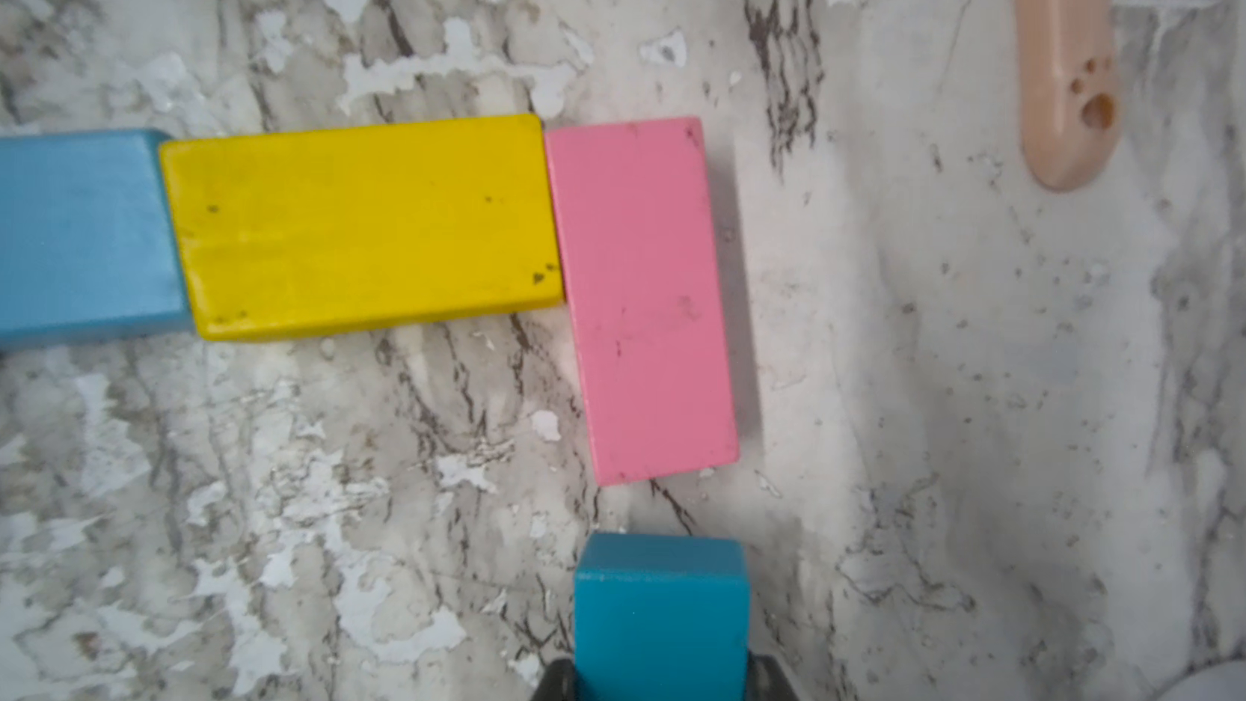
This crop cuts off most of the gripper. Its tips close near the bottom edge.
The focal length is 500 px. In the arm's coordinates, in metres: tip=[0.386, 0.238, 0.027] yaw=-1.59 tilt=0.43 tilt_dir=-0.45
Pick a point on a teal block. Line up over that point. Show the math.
Teal block: pixel (661, 612)
Going straight down, the gripper lands at: (651, 692)
Error right in the image ≈ 0.000 m
Error up in the image ≈ 0.019 m
Image right, in the arm's axes = (cos(yaw), sin(yaw)) = (cos(-1.59), sin(-1.59)) = (-0.019, -1.000)
Image up, in the arm's axes = (-sin(yaw), cos(yaw)) = (1.000, -0.019)
Move = error right × image right + error up × image up = 0.000 × (-0.019, -1.000) + 0.019 × (1.000, -0.019) = (0.019, 0.000) m
Target = tip + move = (0.386, 0.238) + (0.019, 0.000) = (0.405, 0.238) m
Length of the move = √(0.019² + 0.000²) = 0.019 m
Lined up before moving (within 0.02 m)? 0.019 < 0.02, so yes
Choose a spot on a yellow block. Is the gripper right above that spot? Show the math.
Yellow block: pixel (363, 225)
Going straight down, the gripper lands at: (651, 692)
Error right in the image ≈ -0.050 m
Error up in the image ≈ 0.079 m
Image right, in the arm's axes = (cos(yaw), sin(yaw)) = (cos(-1.59), sin(-1.59)) = (-0.019, -1.000)
Image up, in the arm's axes = (-sin(yaw), cos(yaw)) = (1.000, -0.019)
Move = error right × image right + error up × image up = -0.050 × (-0.019, -1.000) + 0.079 × (1.000, -0.019) = (0.080, 0.048) m
Target = tip + move = (0.386, 0.238) + (0.080, 0.048) = (0.466, 0.286) m
Length of the move = √(0.080² + 0.048²) = 0.093 m
Lined up (within 0.02 m)? 0.093 ≥ 0.02, so no
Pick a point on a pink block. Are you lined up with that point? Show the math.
Pink block: pixel (642, 292)
Going straight down, the gripper lands at: (651, 692)
Error right in the image ≈ -0.002 m
Error up in the image ≈ 0.070 m
Image right, in the arm's axes = (cos(yaw), sin(yaw)) = (cos(-1.59), sin(-1.59)) = (-0.019, -1.000)
Image up, in the arm's axes = (-sin(yaw), cos(yaw)) = (1.000, -0.019)
Move = error right × image right + error up × image up = -0.002 × (-0.019, -1.000) + 0.070 × (1.000, -0.019) = (0.070, 0.001) m
Target = tip + move = (0.386, 0.238) + (0.070, 0.001) = (0.456, 0.239) m
Length of the move = √(0.070² + 0.001²) = 0.070 m
Lined up (within 0.02 m)? 0.070 ≥ 0.02, so no
